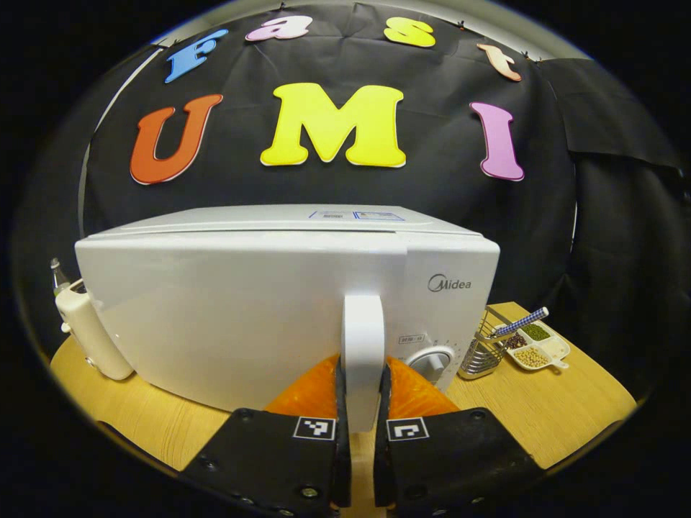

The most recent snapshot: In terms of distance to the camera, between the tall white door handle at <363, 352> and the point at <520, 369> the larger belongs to the point at <520, 369>.
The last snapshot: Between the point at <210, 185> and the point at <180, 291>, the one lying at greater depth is the point at <210, 185>.
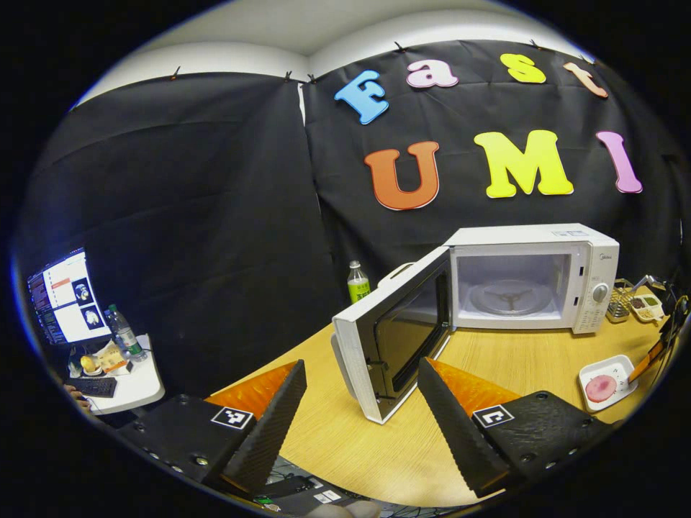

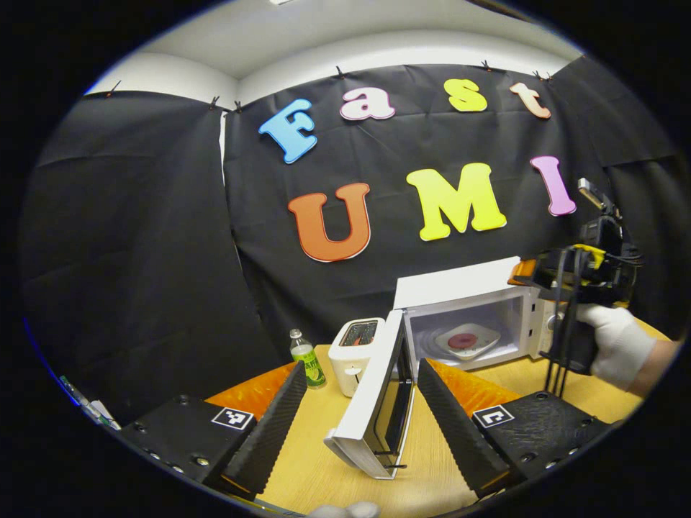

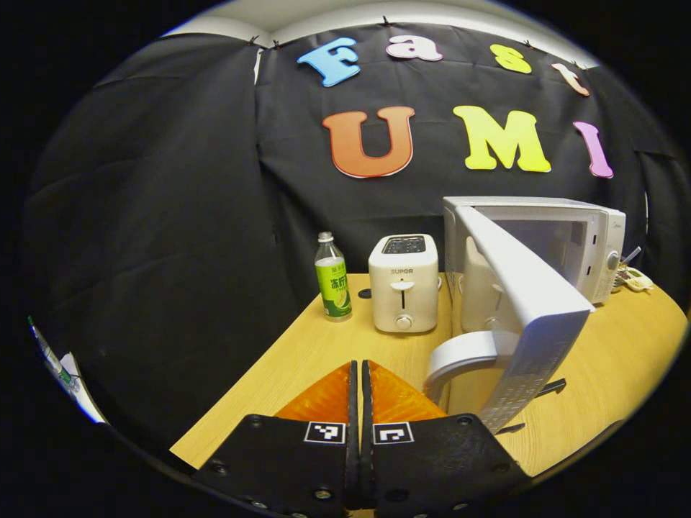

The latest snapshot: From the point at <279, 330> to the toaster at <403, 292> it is 0.607 m.
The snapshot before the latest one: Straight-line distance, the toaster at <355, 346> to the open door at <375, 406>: 0.282 m.
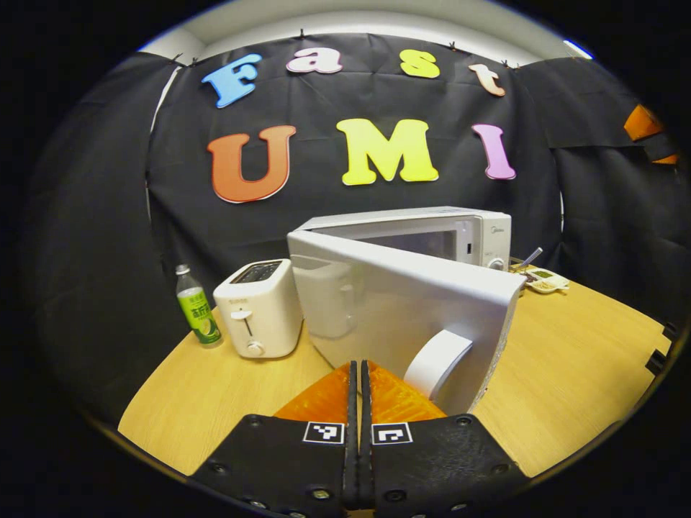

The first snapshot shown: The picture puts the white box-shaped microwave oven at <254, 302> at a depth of 0.131 m.
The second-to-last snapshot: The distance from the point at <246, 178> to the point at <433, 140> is 0.615 m.
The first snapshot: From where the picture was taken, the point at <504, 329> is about 0.238 m away.
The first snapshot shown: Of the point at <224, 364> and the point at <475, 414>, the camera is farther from the point at <224, 364>.
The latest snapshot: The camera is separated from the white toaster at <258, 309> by 0.348 m.
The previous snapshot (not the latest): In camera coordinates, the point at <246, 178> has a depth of 0.650 m.
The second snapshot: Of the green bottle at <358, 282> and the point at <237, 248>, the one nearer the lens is the green bottle at <358, 282>.
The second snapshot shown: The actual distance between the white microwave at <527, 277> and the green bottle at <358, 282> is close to 0.488 m.
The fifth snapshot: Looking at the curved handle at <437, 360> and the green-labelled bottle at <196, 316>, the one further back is the green-labelled bottle.
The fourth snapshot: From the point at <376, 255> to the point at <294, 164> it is 0.513 m.
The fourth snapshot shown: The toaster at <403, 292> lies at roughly 0.359 m from the camera.
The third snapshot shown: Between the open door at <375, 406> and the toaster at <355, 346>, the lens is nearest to the open door.
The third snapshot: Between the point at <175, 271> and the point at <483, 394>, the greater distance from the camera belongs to the point at <175, 271>.
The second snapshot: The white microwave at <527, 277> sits 0.496 m from the camera.
